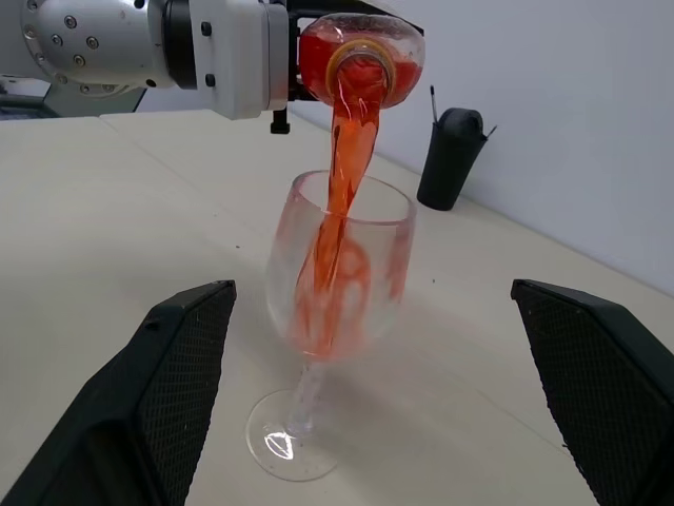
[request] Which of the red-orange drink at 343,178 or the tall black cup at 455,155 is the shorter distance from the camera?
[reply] The red-orange drink is closest.
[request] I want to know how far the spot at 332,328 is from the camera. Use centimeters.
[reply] Estimated at 19.5 centimeters.
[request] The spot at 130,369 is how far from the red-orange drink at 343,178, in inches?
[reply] Looks like 5.6 inches.
